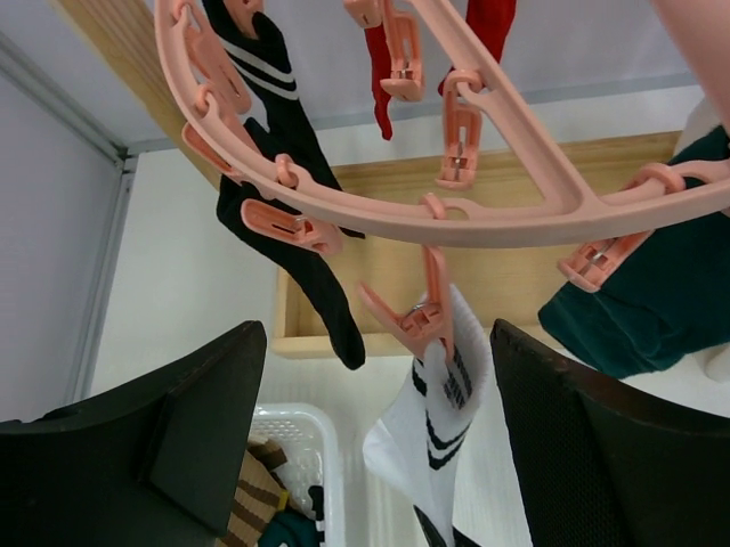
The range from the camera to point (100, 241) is 69.0 cm.
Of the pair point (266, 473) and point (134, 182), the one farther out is point (134, 182).
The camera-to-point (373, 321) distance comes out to 53.3 cm.
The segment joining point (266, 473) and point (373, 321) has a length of 20.0 cm.
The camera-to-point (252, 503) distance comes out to 43.9 cm.
